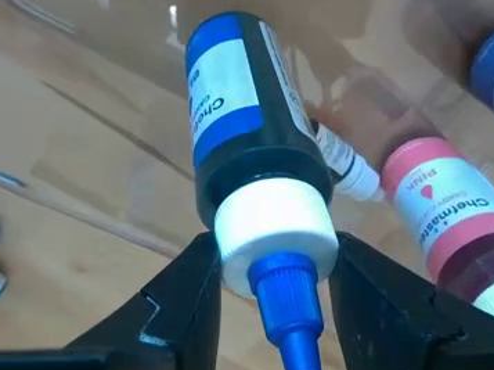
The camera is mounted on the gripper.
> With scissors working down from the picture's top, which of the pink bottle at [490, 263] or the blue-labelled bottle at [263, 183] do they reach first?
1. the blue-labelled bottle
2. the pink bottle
1. the blue-labelled bottle
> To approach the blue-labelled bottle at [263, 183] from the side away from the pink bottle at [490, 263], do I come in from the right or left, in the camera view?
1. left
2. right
1. left
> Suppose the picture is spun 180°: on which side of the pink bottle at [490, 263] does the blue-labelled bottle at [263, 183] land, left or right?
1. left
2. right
2. right
